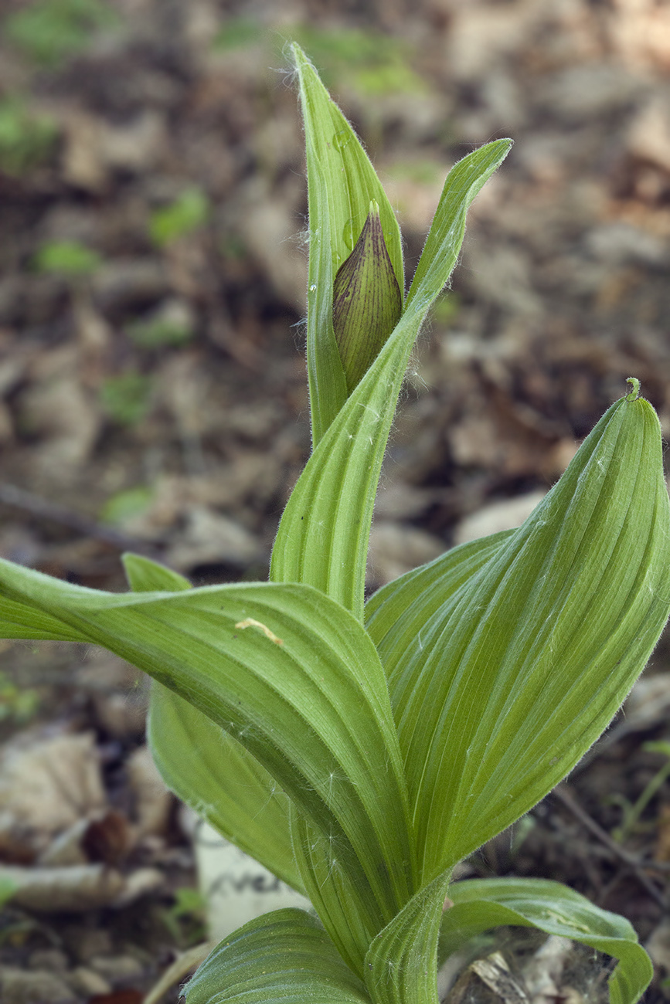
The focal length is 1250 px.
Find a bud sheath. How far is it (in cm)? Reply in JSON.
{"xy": [365, 300], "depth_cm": 19.7}
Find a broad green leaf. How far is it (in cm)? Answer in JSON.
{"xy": [358, 454], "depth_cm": 19.4}
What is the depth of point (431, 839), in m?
0.199
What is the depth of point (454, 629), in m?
0.204
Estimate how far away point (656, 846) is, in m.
0.278
